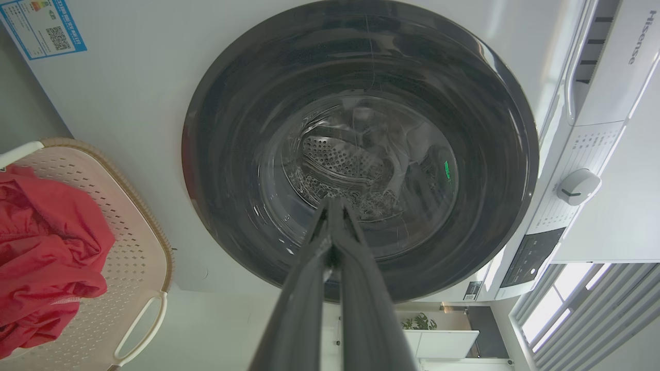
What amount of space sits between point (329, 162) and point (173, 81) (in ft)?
0.784

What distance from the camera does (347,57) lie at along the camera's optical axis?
27.3cm

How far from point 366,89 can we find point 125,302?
506 millimetres

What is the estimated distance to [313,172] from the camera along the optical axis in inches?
16.46

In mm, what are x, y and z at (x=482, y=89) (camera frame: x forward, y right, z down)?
(266, 163, -116)

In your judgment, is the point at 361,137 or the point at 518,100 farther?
the point at 361,137

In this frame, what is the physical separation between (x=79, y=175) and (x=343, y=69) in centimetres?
39.6

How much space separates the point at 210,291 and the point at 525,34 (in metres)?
0.727

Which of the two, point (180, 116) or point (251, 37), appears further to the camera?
point (180, 116)

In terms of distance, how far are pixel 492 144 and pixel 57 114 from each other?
63.2cm

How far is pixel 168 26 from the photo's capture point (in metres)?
0.285

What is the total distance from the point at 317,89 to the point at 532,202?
36.8 cm

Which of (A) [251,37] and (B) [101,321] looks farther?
(B) [101,321]

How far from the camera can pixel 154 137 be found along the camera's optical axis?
1.205 feet

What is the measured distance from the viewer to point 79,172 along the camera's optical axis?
340 mm

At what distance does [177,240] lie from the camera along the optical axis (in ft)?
1.636

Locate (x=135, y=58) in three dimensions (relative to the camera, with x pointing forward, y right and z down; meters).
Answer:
(0.308, -0.249, -0.176)

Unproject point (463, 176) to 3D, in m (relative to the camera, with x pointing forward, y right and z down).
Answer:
(0.338, 0.180, -0.028)

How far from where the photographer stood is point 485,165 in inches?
12.44

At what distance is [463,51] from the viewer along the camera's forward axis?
0.248 metres

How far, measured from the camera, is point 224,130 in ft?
1.074
